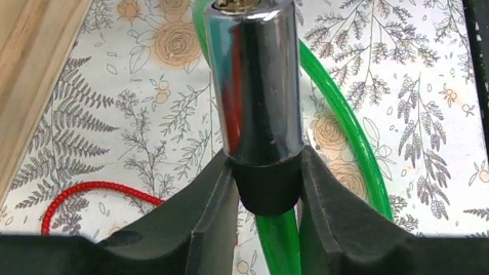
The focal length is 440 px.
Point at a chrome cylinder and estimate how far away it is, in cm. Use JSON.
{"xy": [250, 33], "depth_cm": 9.6}
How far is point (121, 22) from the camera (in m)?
0.368
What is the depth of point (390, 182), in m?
0.317
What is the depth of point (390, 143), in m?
0.327
